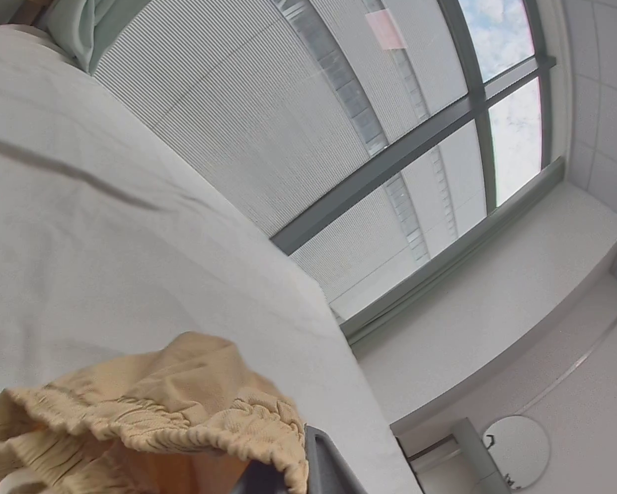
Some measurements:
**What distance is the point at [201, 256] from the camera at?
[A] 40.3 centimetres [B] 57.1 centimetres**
[B]

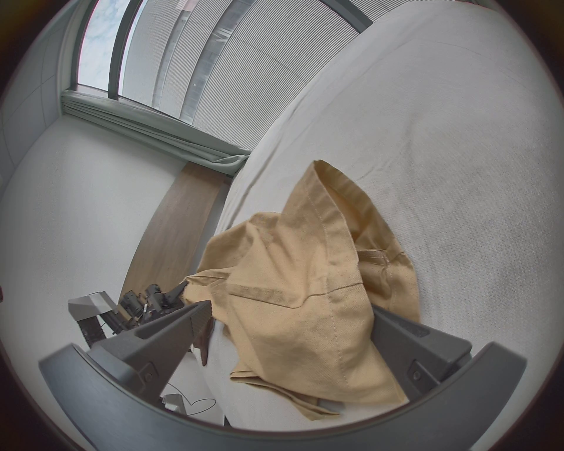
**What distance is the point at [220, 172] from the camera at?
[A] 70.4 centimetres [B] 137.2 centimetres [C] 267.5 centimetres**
[B]

